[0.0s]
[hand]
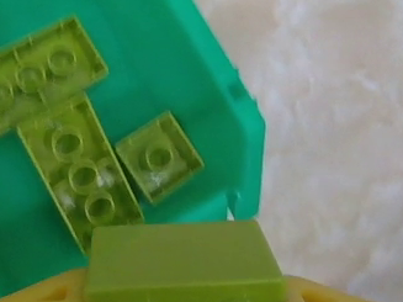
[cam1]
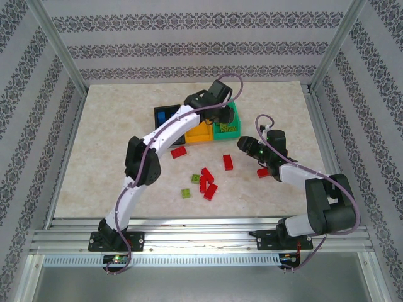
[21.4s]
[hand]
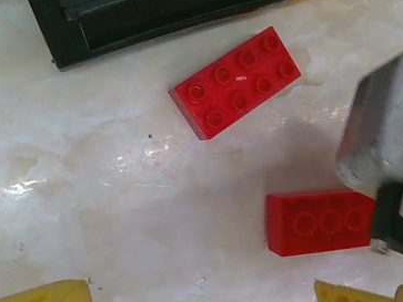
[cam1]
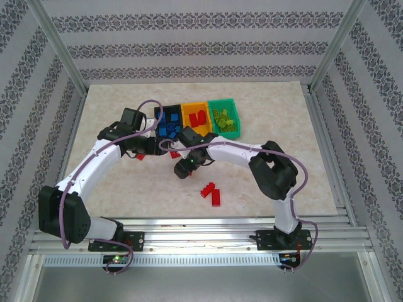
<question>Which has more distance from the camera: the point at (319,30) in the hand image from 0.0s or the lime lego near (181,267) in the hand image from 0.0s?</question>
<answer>the point at (319,30) in the hand image from 0.0s</answer>
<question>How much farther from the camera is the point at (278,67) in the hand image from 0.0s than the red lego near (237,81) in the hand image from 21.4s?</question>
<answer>0.054 metres</answer>
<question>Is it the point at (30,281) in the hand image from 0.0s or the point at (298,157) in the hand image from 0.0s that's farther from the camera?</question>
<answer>the point at (298,157) in the hand image from 0.0s</answer>
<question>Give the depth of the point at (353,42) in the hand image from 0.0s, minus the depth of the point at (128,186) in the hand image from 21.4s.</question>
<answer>0.066 metres</answer>
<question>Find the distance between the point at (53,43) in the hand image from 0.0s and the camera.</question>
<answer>0.219 metres</answer>
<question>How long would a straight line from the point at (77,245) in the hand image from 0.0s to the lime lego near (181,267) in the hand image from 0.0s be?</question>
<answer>0.161 metres</answer>
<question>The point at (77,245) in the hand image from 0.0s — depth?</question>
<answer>0.229 metres</answer>
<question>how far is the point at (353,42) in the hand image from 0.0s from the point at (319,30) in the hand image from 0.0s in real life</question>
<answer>0.023 metres</answer>
